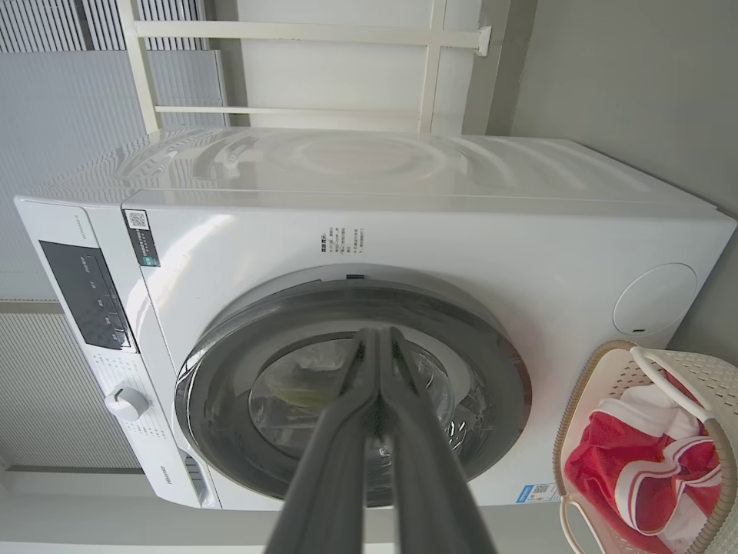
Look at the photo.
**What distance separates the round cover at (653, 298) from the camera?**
43.1 centimetres

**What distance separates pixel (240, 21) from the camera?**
89.0 centimetres

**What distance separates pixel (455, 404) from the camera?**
50.8 centimetres

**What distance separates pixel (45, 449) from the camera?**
173.8 centimetres

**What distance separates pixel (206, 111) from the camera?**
95.5 centimetres

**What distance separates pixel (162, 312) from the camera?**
43.3 centimetres

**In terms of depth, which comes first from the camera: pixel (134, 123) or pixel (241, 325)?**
Pixel (241, 325)

